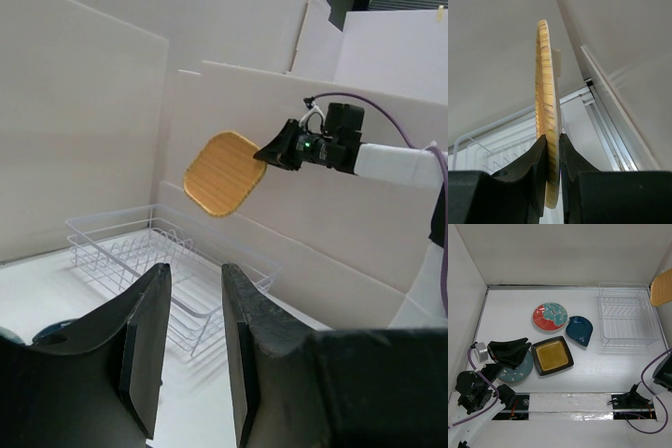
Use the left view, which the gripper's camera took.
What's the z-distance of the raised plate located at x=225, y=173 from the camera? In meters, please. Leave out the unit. 0.869
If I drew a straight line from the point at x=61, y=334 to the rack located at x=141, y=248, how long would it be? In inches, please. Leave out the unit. 37.6
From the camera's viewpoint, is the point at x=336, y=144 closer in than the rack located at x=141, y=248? Yes
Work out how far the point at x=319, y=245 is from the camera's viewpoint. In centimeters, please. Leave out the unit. 90.7
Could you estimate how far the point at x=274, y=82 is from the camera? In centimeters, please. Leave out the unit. 89.2
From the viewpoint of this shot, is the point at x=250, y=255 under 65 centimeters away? No
